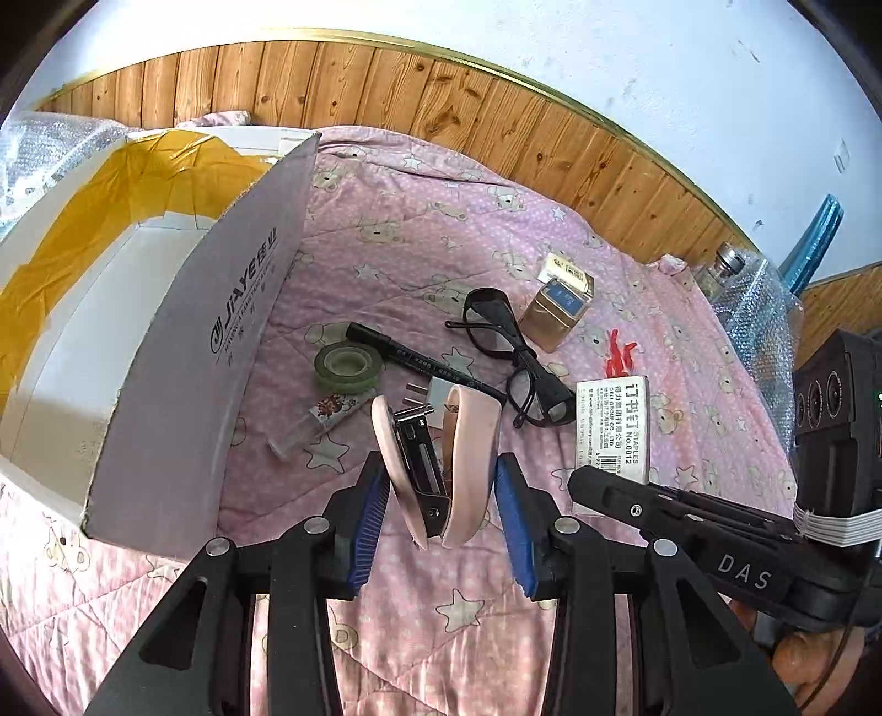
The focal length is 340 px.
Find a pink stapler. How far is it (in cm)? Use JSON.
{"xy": [442, 500], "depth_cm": 10.7}
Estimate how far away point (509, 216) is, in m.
0.476
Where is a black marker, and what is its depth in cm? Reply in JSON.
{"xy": [393, 351], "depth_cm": 25.4}
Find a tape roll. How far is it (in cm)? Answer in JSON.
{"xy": [347, 366], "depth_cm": 23.2}
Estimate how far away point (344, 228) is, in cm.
34.8
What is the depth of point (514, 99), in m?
0.390
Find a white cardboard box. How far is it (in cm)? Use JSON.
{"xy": [157, 379], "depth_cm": 8.6}
